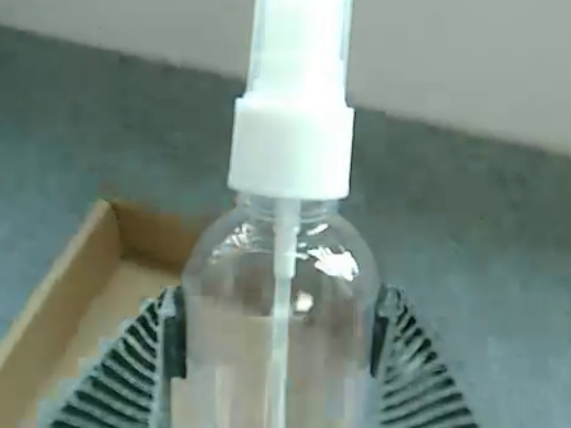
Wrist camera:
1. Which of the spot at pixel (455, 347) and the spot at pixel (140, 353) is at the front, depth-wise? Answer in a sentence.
Of the spot at pixel (455, 347) and the spot at pixel (140, 353), the lower depth value goes to the spot at pixel (140, 353).
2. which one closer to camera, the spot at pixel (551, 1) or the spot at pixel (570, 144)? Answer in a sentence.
In the depth comparison of the spot at pixel (551, 1) and the spot at pixel (570, 144), the closer one is the spot at pixel (551, 1).
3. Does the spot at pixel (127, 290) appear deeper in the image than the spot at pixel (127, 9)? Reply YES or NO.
NO.
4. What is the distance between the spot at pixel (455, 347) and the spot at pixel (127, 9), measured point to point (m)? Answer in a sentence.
Between the spot at pixel (455, 347) and the spot at pixel (127, 9), the distance is 0.327 meters.
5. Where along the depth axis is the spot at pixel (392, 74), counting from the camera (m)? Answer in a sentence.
The distance from the camera to the spot at pixel (392, 74) is 0.409 meters.
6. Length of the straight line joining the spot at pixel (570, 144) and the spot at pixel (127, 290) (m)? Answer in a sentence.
The real-world distance between the spot at pixel (570, 144) and the spot at pixel (127, 290) is approximately 0.320 meters.
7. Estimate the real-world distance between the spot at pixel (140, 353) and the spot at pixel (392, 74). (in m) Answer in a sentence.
The direct distance between the spot at pixel (140, 353) and the spot at pixel (392, 74) works out to 0.343 meters.
